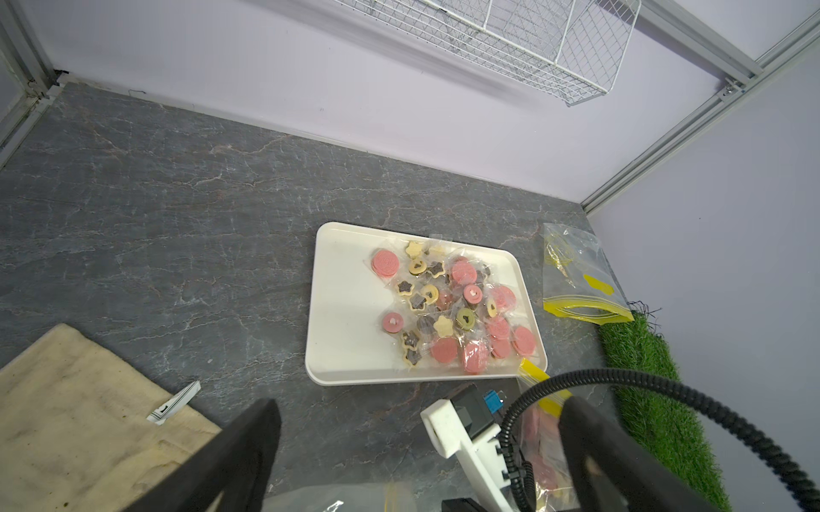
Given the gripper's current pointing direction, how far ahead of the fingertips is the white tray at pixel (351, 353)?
Roughly 22.9 centimetres.
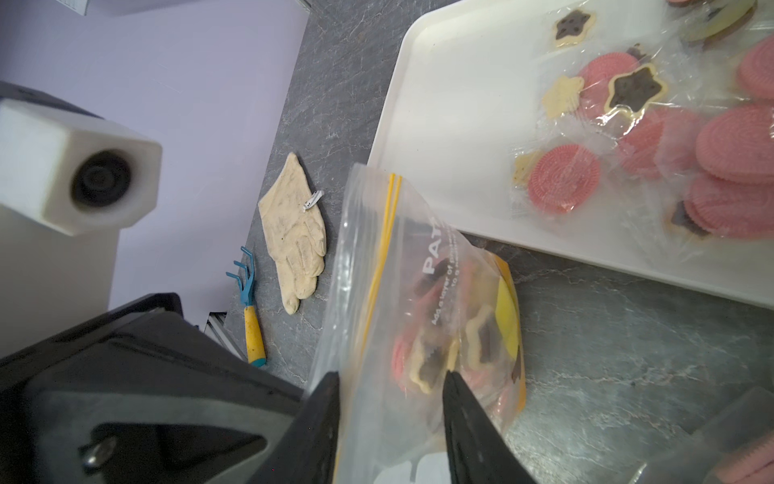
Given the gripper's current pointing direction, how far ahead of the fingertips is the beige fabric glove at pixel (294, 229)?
Roughly 33.3 centimetres.
